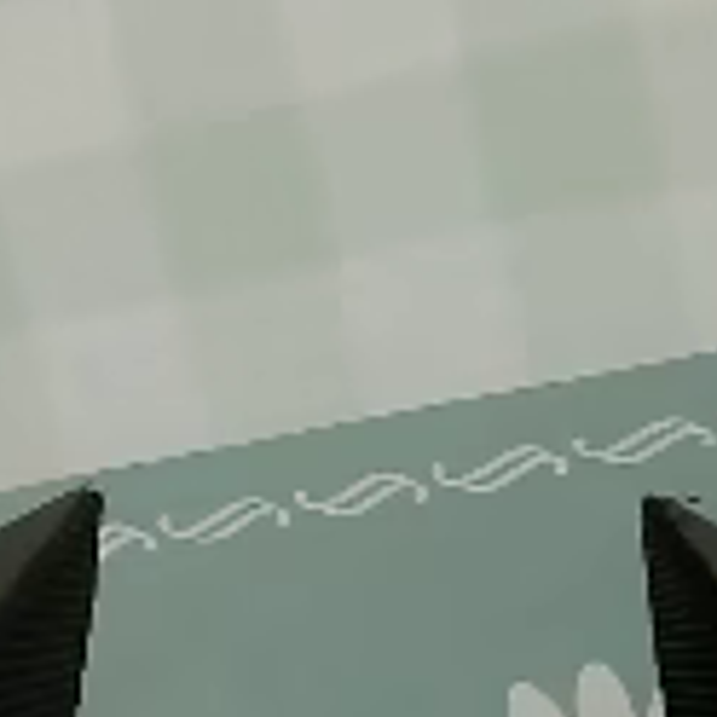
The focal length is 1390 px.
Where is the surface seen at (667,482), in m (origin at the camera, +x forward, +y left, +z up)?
(0.329, -0.073, -0.030)

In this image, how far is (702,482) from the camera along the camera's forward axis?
0.328 metres

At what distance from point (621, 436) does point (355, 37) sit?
11.2cm

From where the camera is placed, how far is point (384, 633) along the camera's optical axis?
346mm

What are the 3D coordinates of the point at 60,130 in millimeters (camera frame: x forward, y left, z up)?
(332, 71, 55)

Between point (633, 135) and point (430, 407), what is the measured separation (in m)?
0.080

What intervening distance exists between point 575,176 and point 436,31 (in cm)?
4.6

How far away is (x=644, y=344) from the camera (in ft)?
1.060

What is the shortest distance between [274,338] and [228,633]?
7.7 centimetres

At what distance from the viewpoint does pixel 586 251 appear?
321 mm

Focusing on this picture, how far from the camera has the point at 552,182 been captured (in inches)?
12.53

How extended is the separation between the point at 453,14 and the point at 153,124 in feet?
0.247

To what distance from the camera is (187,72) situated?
32.4cm

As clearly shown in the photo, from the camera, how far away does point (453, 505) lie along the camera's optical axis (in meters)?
0.337

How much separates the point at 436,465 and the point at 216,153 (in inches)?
3.59

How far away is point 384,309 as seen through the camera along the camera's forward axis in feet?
1.083

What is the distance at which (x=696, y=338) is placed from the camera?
0.321 metres

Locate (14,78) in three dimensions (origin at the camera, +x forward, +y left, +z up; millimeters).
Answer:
(330, 82, 67)
